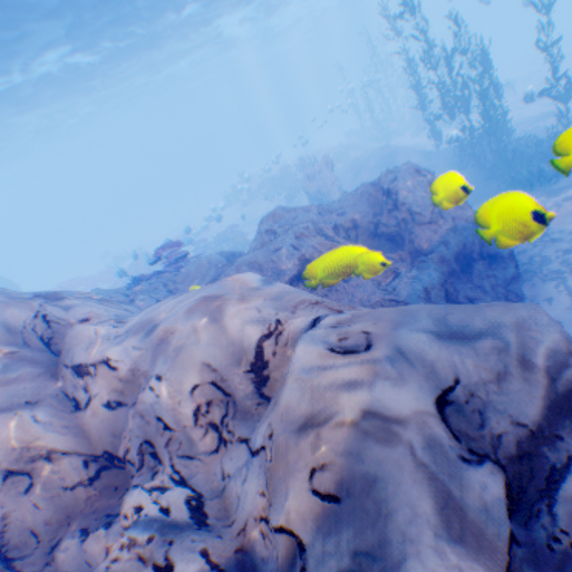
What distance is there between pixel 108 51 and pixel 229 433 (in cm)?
3278

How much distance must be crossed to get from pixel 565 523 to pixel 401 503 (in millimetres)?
1039

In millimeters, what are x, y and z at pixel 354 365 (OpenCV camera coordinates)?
(453, 518, 3152)

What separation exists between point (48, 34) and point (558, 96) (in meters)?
21.9

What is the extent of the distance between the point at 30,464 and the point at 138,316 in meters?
1.78

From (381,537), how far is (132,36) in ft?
109

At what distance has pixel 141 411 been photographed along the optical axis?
464cm

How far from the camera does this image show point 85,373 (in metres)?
5.45

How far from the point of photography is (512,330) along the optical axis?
334 cm

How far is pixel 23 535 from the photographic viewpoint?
4.96 meters

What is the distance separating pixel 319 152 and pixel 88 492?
1187 inches

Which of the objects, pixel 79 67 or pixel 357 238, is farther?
pixel 79 67

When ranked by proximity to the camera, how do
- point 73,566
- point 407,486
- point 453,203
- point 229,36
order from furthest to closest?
point 229,36
point 453,203
point 73,566
point 407,486

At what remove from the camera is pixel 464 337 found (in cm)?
329

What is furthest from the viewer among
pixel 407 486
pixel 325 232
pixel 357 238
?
pixel 357 238

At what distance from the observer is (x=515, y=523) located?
2.81m

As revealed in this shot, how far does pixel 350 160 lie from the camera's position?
27.3 meters

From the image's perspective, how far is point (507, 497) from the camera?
112 inches

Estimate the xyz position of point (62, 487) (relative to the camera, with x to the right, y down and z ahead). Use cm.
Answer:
(-215, 197, 496)

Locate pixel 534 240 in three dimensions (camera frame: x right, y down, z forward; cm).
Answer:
(549, -99, 1052)

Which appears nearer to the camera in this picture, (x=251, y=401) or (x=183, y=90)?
(x=251, y=401)

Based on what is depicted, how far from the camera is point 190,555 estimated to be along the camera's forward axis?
3195mm

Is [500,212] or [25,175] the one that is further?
[25,175]
